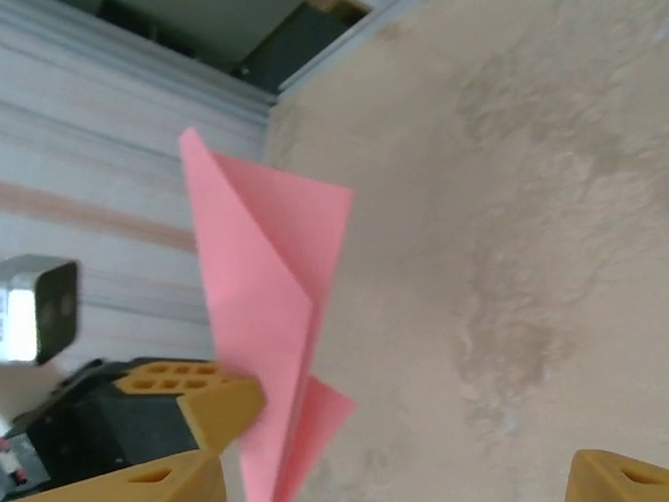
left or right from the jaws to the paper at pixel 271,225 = Left
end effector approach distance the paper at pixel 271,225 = 17.5 cm
